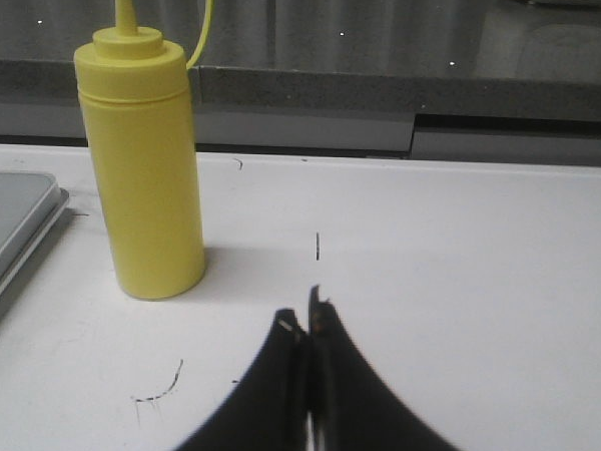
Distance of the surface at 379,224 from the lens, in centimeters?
43.5 cm

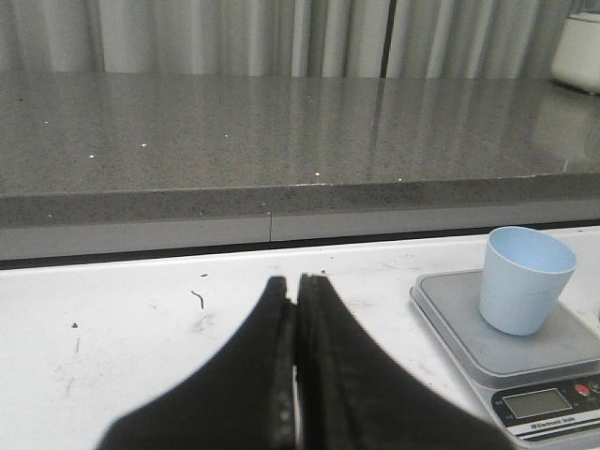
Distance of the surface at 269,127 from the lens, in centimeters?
77.7 cm

